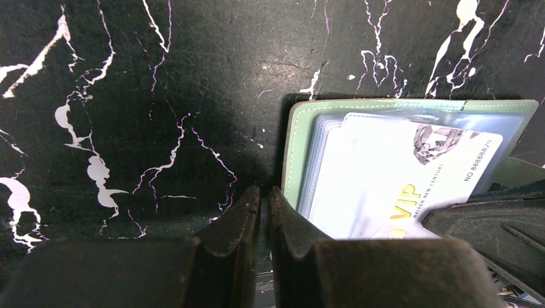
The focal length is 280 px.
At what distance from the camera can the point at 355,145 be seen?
0.440ft

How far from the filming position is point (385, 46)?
0.125 meters

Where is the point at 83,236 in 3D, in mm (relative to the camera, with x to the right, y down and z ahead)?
(-91, 40, 136)

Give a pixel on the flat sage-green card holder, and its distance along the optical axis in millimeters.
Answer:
(385, 104), 137 millimeters

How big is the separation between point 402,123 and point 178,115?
4.12 inches

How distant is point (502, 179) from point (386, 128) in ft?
0.395

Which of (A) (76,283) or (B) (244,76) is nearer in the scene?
(A) (76,283)

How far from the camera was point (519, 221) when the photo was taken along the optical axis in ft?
0.458

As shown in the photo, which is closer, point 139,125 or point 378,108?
point 139,125

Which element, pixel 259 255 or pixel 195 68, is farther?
pixel 259 255

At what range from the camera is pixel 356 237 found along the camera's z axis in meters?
0.170

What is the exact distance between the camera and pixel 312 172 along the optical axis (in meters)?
0.140

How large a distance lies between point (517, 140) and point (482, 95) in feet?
0.203

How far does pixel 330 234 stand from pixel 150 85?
12.5 cm

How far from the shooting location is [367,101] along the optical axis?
0.134m

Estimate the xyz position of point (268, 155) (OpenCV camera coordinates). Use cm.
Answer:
(0.1, -0.1, 14.0)

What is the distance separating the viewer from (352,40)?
0.392ft

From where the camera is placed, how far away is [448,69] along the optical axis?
0.462 ft
